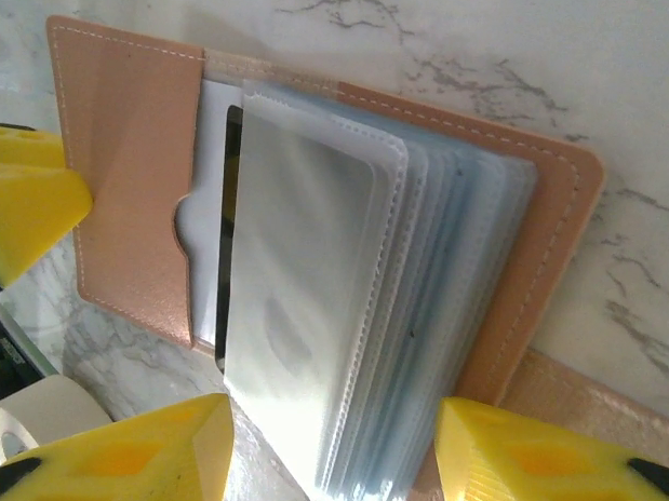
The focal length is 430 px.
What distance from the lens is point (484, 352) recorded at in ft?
0.298

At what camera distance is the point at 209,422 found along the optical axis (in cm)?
7.8

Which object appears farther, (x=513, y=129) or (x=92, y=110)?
(x=92, y=110)

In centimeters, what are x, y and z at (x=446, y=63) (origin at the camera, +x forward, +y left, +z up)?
(8.5, -2.2, 3.7)

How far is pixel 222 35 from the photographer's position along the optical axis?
121 mm

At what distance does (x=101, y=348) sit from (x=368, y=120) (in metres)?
0.230

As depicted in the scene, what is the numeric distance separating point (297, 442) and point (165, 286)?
0.074 m

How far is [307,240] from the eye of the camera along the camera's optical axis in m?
0.091

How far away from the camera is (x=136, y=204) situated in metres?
0.141

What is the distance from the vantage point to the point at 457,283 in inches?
3.22

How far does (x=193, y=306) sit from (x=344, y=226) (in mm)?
86

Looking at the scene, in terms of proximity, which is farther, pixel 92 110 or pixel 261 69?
pixel 92 110

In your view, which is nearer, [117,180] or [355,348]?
[355,348]

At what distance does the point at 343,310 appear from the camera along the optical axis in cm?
8.8

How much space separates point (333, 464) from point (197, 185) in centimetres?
8.7

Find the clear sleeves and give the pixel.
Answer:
(310, 293)

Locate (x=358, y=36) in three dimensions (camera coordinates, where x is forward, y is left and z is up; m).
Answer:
(0.095, -0.005, 0.048)

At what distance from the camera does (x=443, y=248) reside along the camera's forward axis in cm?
8.0
